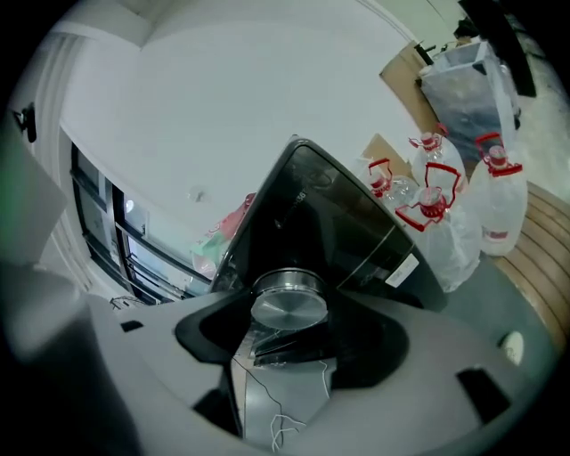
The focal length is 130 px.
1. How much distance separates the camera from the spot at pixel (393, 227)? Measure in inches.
Roughly 3.3 in.
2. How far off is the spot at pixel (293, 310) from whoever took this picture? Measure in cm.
The camera is 9.0 cm from the spot at pixel (293, 310).
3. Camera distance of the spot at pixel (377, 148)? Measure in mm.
Close to 653 mm.
